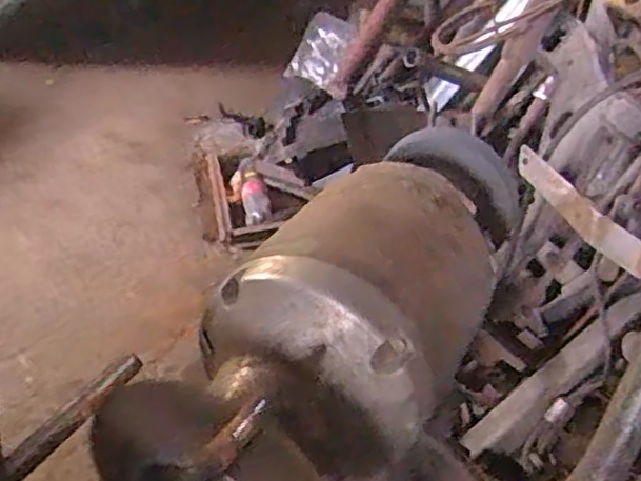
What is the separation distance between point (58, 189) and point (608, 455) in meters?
1.307

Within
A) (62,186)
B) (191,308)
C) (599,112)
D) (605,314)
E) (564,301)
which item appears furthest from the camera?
(62,186)

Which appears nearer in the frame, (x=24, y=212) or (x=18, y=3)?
(x=24, y=212)

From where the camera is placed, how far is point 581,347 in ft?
3.239

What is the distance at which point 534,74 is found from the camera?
149.4 centimetres

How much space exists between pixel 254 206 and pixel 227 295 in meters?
1.144

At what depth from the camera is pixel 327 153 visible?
64.74 inches

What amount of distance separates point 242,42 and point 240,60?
0.202ft

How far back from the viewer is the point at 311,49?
6.799ft

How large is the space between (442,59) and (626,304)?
3.033 feet

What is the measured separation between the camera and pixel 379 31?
190.0 cm

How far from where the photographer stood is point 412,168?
1.634 ft

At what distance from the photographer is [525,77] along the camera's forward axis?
152.9 cm

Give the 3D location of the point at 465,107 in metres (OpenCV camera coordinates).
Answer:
(0.321, -0.292, 1.500)

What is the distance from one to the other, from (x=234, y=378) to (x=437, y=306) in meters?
0.129

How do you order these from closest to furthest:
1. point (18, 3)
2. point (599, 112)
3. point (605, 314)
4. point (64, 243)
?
point (605, 314)
point (599, 112)
point (64, 243)
point (18, 3)

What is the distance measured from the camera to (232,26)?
7.356 feet

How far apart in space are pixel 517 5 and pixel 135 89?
1.222m

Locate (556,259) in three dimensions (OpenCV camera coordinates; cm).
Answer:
(38.8, 3.1, 110.3)

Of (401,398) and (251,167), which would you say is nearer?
(401,398)

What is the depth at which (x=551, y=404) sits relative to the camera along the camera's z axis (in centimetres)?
99.5

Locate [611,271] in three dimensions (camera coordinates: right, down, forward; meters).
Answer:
(0.381, 0.040, 0.872)
